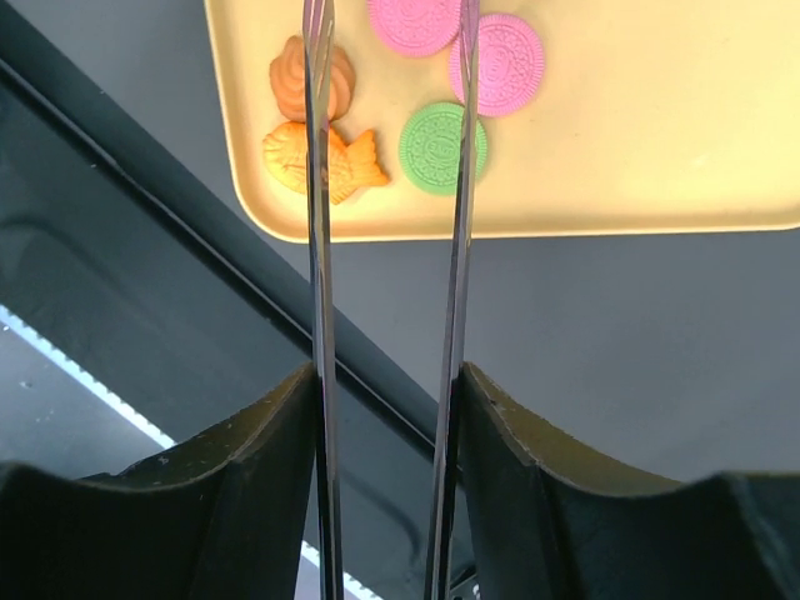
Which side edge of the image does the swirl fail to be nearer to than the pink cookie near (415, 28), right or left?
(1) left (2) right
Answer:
2
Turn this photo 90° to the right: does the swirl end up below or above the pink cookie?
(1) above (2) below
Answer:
1
